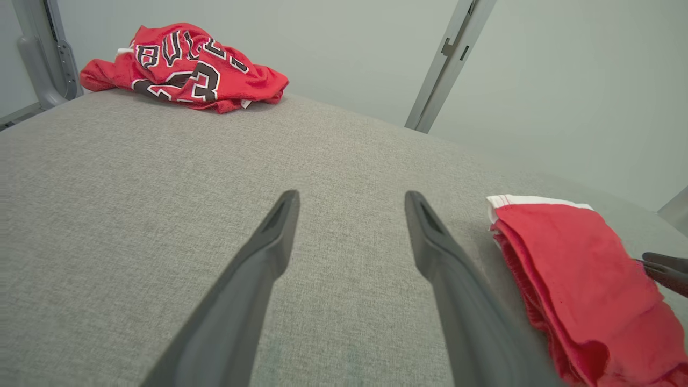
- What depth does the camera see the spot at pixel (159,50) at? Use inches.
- Roughly 12.4in.
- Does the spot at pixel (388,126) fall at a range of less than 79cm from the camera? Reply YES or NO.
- YES
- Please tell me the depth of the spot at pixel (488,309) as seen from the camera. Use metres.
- I'd say 0.061m.
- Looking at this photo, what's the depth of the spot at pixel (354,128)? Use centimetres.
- Close to 38.8cm.
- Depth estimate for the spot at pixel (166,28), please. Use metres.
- The spot at pixel (166,28) sits about 0.336m away.
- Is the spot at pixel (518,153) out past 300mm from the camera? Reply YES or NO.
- YES
